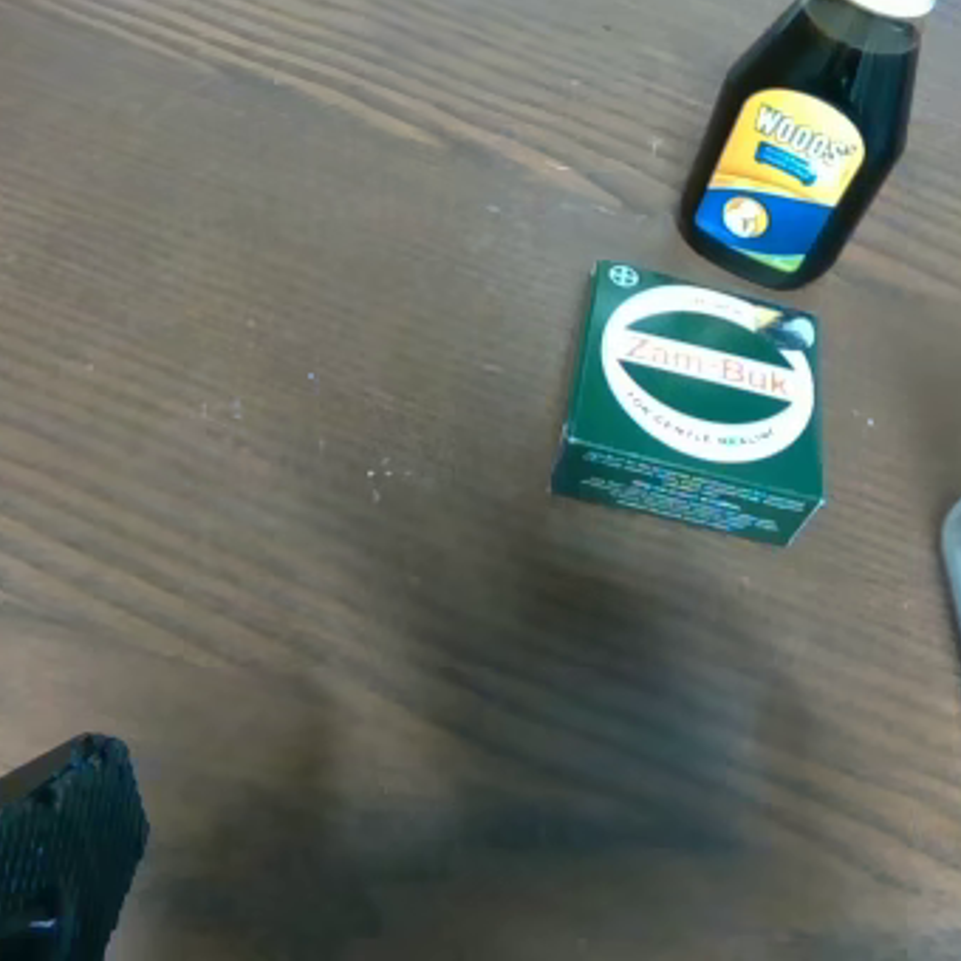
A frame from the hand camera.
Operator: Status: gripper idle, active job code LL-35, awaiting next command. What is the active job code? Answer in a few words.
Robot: LL-35
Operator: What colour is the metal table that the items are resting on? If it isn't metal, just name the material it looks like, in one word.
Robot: Wood
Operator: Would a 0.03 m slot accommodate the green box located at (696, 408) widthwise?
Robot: No
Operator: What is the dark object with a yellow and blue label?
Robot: A Woods' bottle
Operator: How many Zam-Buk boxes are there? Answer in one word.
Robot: One
